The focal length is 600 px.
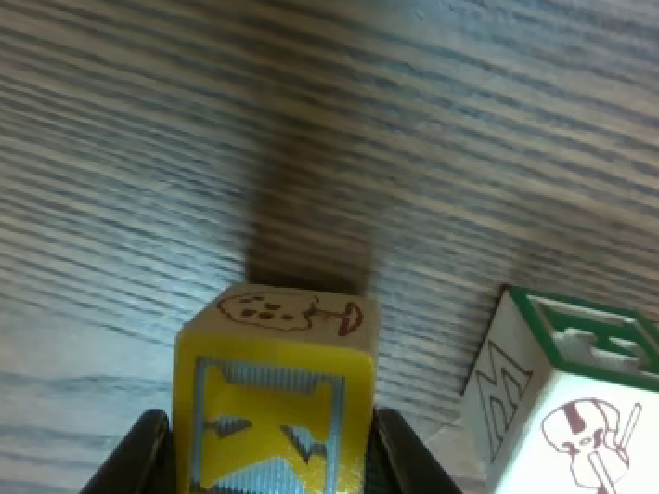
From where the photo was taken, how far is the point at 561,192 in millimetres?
119

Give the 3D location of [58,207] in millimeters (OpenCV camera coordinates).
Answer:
(-56, -8, 119)

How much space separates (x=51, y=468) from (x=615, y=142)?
14.8cm

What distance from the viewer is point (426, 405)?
0.140 meters

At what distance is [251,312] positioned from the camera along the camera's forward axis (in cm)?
10.1

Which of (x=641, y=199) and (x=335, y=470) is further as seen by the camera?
(x=641, y=199)

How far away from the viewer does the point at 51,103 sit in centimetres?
11.0

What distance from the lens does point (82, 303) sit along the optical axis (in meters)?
0.128

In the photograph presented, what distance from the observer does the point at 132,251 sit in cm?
12.3

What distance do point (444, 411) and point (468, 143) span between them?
62 millimetres

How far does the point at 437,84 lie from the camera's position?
0.111m

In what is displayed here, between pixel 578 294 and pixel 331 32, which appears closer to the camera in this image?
pixel 331 32

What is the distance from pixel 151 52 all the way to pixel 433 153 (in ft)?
0.184

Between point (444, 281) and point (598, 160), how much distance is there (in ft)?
0.120

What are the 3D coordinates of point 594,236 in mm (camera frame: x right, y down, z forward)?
(51, -2, 123)

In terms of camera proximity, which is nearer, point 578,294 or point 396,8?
point 396,8

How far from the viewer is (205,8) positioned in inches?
4.10

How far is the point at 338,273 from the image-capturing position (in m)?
0.126

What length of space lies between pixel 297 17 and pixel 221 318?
0.178 ft

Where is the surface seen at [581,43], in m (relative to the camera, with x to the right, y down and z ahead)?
(0.044, -0.036, 0.108)
